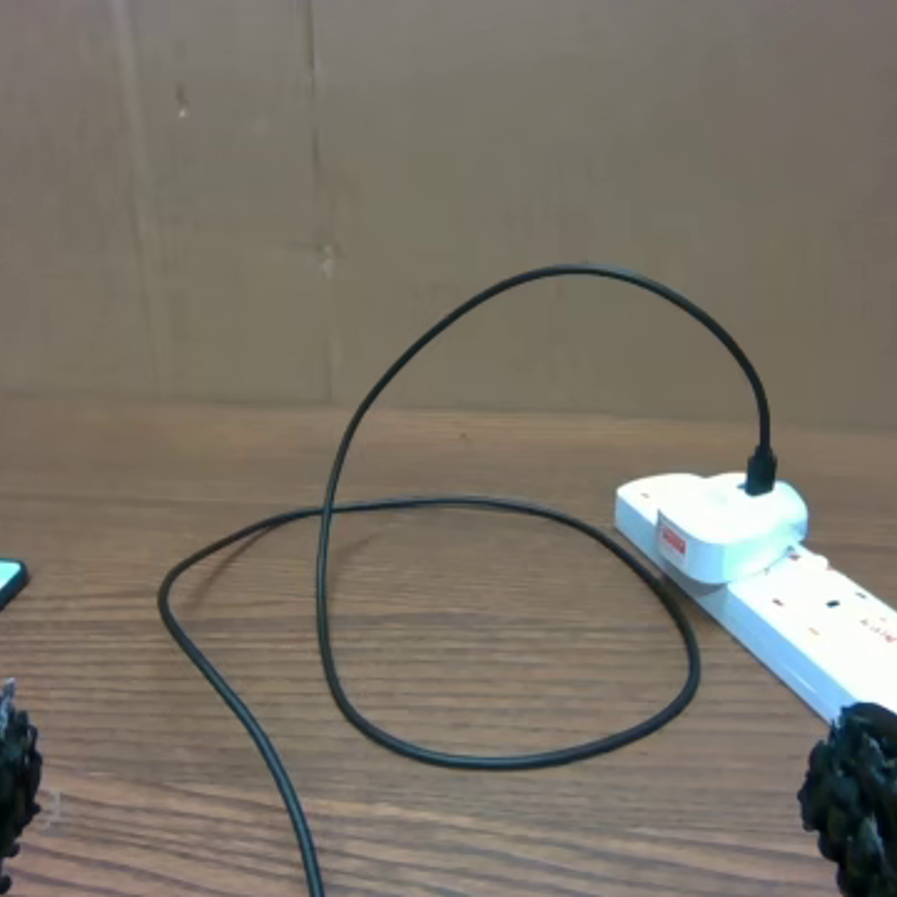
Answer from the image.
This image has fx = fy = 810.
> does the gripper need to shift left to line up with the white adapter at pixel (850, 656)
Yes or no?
No
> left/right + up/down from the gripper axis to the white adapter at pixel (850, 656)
6.7 in to the right, 5.9 in down
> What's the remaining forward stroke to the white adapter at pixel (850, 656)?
7.9 in
